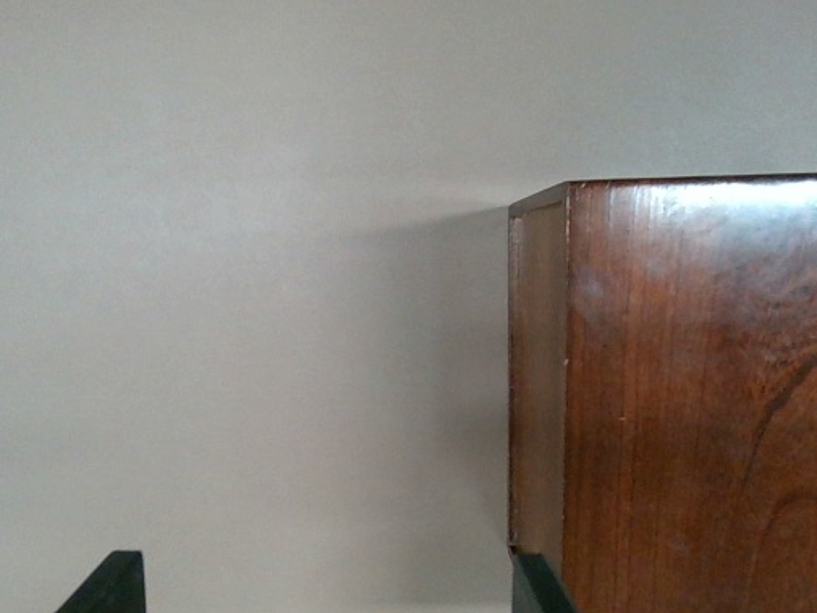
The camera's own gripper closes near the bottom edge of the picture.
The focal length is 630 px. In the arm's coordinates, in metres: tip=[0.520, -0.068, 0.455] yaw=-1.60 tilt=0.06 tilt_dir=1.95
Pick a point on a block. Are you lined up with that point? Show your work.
Block: at (694, 317)
Where the gripper would land: (383, 360)
Error right in the picture ≈ 0.205 m
Error up in the picture ≈ 0.053 m
Picture right, in the arm's axes = (cos(yaw), sin(yaw)) = (cos(-1.60), sin(-1.60)) = (-0.029, -1.000)
Picture up, in the arm's axes = (-sin(yaw), cos(yaw)) = (1.000, -0.029)
Move = error right · picture right + error up · picture up = 0.205 · (-0.029, -1.000) + 0.053 · (1.000, -0.029) = (0.047, -0.207) m
Goal = tip + move = (0.520, -0.068) + (0.047, -0.207) = (0.567, -0.275) m
Distance to move = √(0.047² + (-0.207)²) = 0.212 m
Lined up (within 0.02 m)? 0.212 ≥ 0.02, so no
